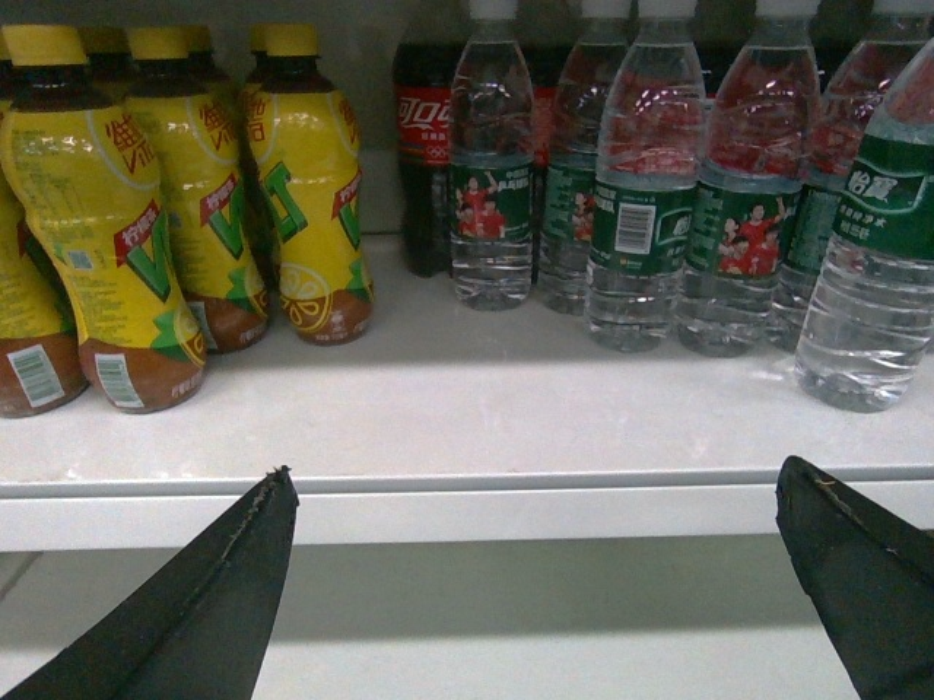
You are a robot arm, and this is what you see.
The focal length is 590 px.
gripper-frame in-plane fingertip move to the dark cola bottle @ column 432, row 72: 3.9 cm to the left and 3.7 cm up
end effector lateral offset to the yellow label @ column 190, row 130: 17.1 cm to the left
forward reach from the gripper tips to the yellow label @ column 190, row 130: 28.4 cm
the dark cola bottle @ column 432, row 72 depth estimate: 43.5 cm
